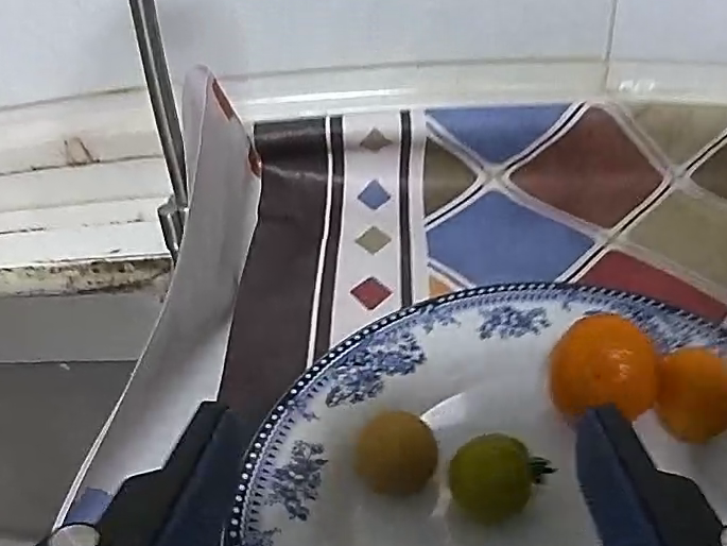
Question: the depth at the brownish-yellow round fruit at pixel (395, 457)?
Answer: 0.202 m

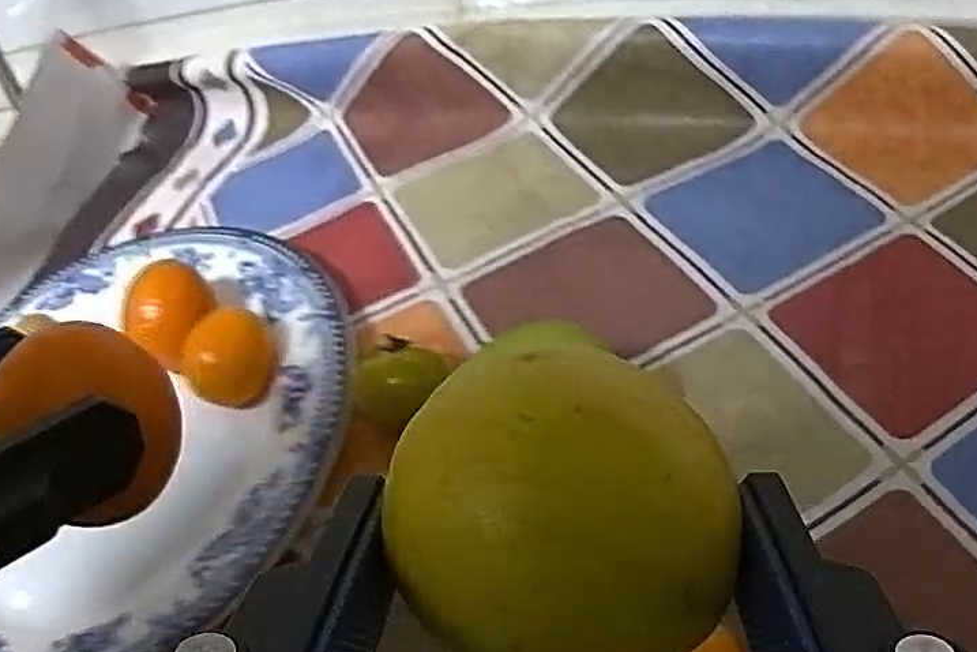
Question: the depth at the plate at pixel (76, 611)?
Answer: 0.217 m

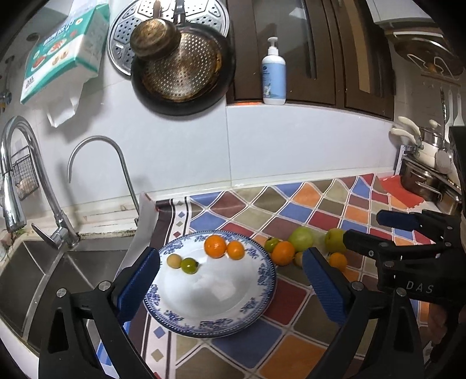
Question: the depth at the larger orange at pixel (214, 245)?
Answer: 0.300 m

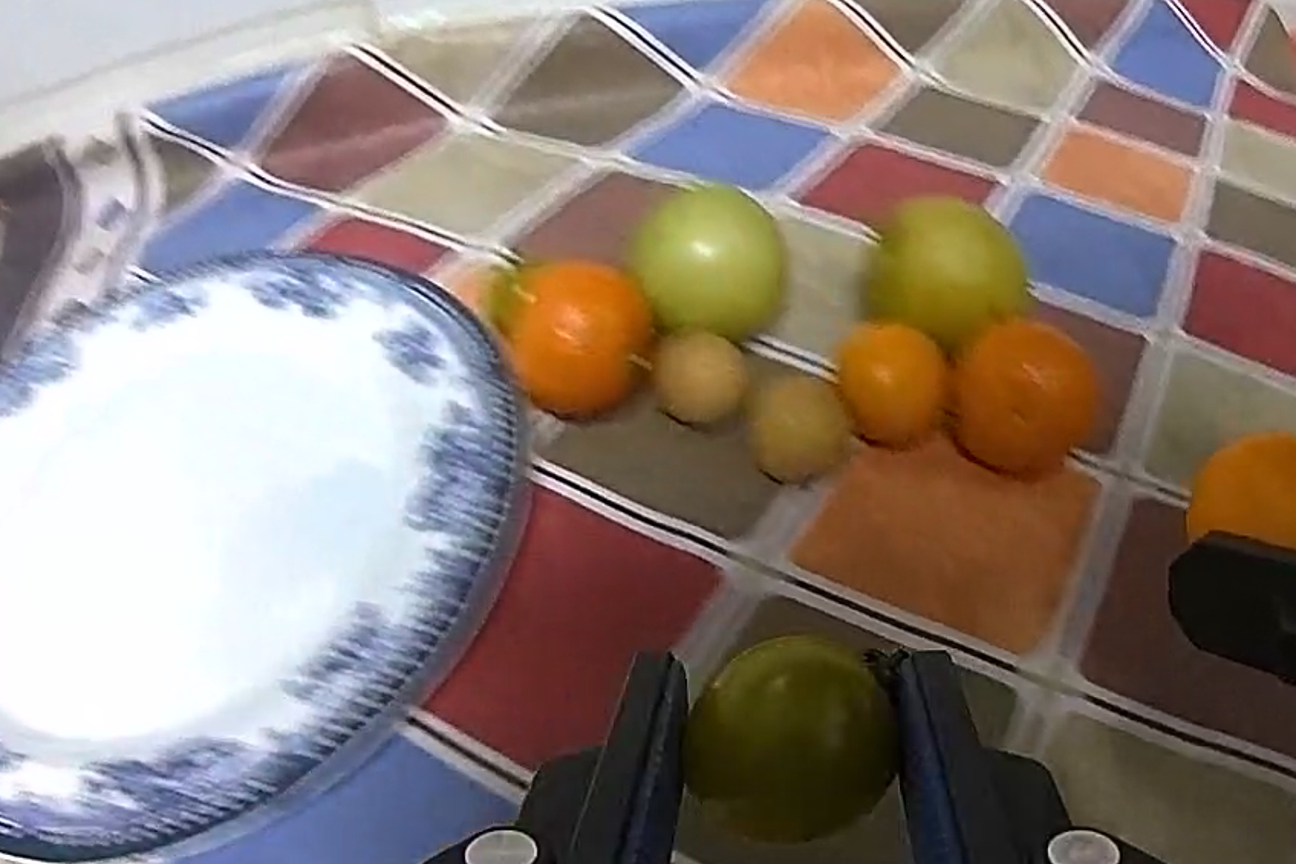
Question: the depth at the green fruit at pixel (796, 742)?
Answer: 0.106 m

